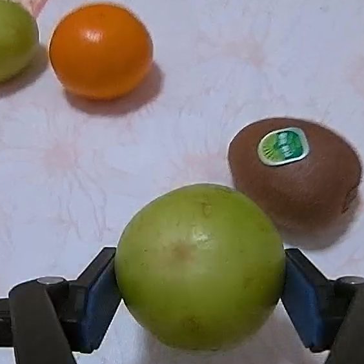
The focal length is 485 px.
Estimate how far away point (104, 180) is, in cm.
24.6
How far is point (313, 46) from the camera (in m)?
0.302
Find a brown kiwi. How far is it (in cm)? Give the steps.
Pixel: (294, 173)
Opposite edges: (249, 124), (344, 215)
Apparent size = sqrt((344 - 249)^2 + (215 - 124)^2) = 132 px
Real size ≈ 6.0 cm
Distance from the camera = focal length * real size / apparent size = 485 * 6.0 / 132 = 22.0 cm
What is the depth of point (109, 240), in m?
0.225
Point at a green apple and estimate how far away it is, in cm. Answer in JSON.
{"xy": [201, 267], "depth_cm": 11.4}
